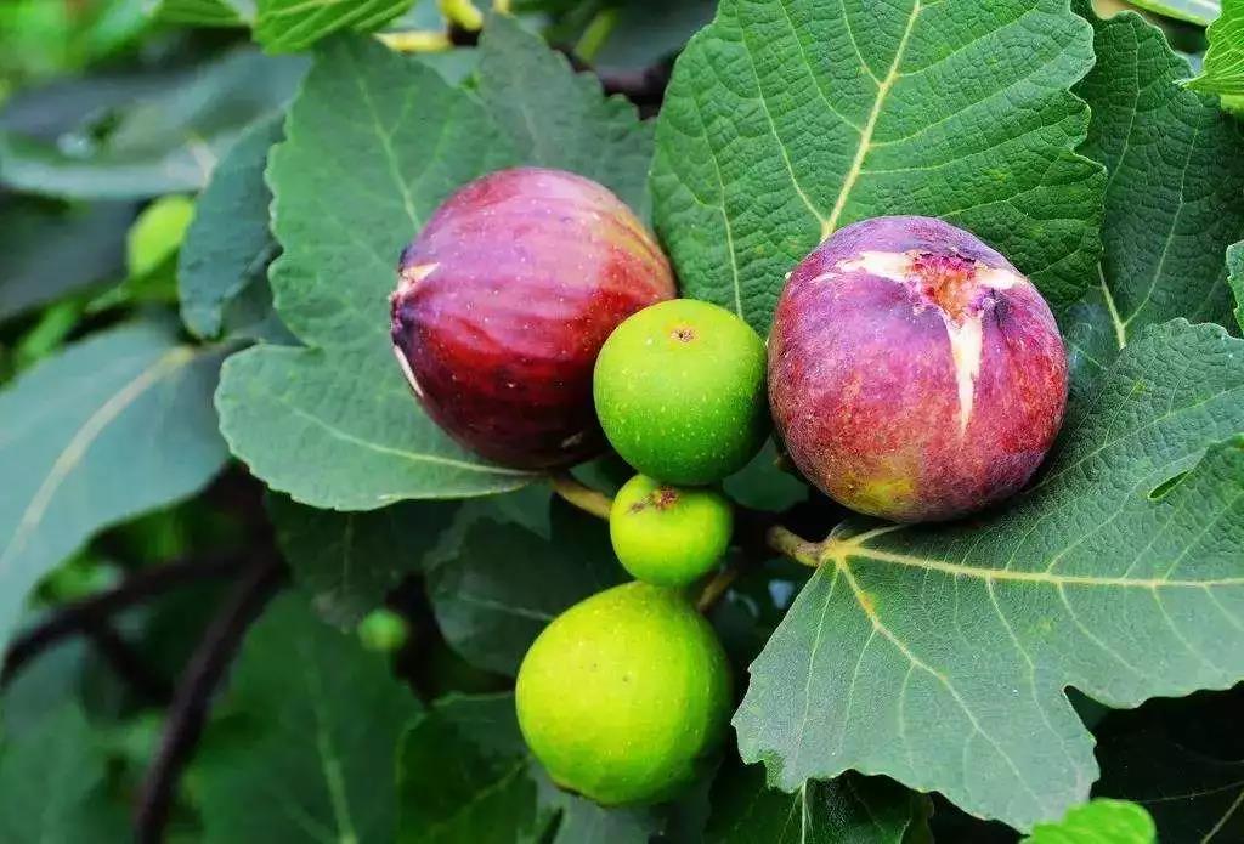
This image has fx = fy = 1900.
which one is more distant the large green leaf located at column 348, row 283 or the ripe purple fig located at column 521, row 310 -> the large green leaf
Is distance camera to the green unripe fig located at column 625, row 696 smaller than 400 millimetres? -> yep
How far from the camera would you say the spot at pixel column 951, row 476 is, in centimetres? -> 28.9 centimetres
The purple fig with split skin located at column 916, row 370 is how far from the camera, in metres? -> 0.283 metres
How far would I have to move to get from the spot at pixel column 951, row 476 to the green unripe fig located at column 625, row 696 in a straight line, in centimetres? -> 6.3 centimetres
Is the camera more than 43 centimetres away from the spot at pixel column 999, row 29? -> nope
